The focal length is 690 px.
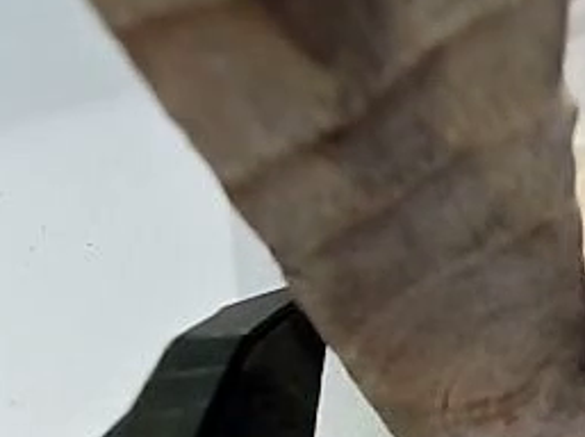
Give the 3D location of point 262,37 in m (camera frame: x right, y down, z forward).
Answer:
(-0.002, -0.014, 0.055)

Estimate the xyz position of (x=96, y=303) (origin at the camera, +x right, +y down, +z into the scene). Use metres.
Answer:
(-0.048, 0.022, 0.187)

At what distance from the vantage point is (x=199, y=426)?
0.067 m

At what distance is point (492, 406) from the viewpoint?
0.085m

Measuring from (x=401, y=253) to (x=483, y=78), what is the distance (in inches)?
0.73

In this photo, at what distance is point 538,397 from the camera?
8.6 centimetres

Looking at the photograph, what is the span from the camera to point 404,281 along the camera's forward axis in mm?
69

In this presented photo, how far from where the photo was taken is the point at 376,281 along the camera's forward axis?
0.225ft

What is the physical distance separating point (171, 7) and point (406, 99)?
0.063 feet

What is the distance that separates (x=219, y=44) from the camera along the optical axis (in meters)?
0.055

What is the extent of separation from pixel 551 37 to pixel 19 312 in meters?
0.167

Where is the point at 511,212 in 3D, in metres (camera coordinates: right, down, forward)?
(0.022, -0.001, 0.066)

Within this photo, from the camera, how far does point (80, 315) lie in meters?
0.186

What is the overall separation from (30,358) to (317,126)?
0.470ft

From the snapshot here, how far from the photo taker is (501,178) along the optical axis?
0.064m

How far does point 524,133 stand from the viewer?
0.062m

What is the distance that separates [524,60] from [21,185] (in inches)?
7.75
